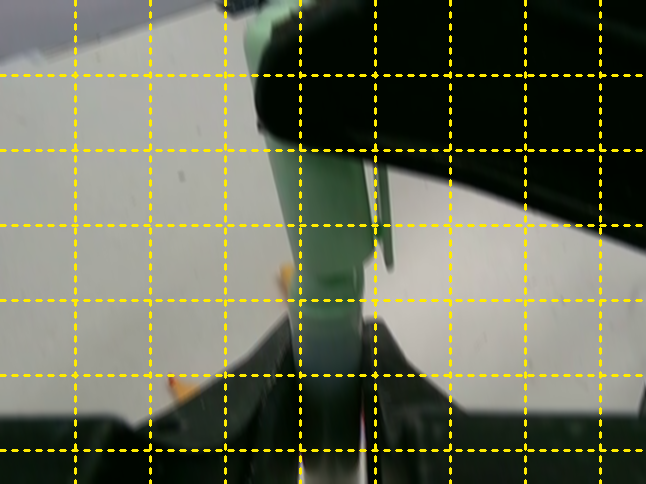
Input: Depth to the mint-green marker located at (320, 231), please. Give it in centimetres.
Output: Approximately 9.1 centimeters
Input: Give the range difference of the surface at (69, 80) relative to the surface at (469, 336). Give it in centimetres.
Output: Approximately 10.7 centimeters
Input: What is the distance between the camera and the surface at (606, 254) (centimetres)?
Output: Approximately 61.1 centimeters
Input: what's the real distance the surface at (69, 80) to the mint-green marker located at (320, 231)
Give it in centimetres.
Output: Approximately 59.6 centimeters
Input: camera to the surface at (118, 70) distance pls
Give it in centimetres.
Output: Approximately 62.4 centimeters
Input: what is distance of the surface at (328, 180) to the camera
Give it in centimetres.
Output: Approximately 8.5 centimeters
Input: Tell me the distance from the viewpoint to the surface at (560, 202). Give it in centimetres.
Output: Approximately 7.3 centimeters
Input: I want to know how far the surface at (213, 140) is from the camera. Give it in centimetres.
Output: Approximately 58.2 centimeters
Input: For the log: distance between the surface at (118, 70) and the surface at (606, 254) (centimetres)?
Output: Approximately 59.8 centimeters
